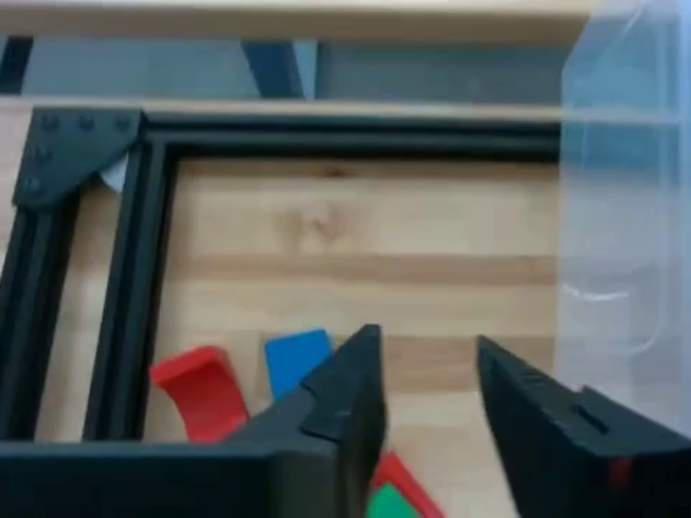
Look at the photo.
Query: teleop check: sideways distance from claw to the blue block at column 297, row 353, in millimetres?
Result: The left-right offset of the blue block at column 297, row 353 with respect to the end effector is 53 mm left.
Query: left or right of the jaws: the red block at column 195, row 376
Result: The side of the gripper that the red block at column 195, row 376 is on is the left.
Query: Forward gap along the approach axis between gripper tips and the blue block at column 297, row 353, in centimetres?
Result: Looking down the gripper's axis, the fingertips are behind the blue block at column 297, row 353 by 10.4 cm.
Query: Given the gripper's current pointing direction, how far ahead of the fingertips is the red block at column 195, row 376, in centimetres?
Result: Only counting the approach direction, the red block at column 195, row 376 is forward of the fingertip plane by 9.4 cm.
